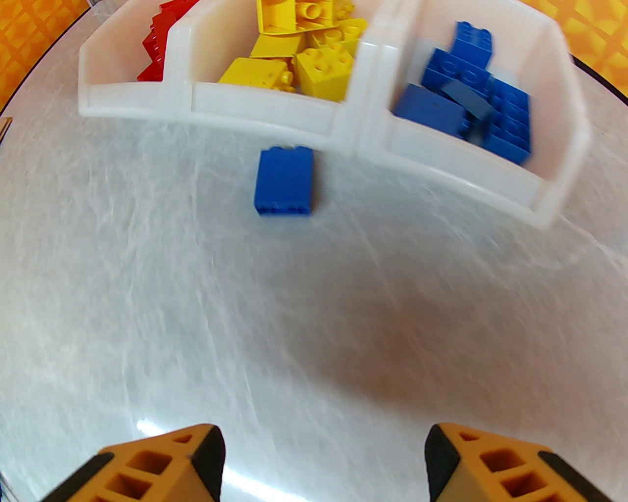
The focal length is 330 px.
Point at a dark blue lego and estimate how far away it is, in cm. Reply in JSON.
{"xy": [286, 169], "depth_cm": 18.3}
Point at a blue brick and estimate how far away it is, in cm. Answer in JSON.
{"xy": [443, 68], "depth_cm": 18.4}
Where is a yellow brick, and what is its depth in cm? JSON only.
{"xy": [265, 74], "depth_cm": 17.9}
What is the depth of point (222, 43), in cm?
17.5
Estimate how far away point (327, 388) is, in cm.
16.9
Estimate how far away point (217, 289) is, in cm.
18.5
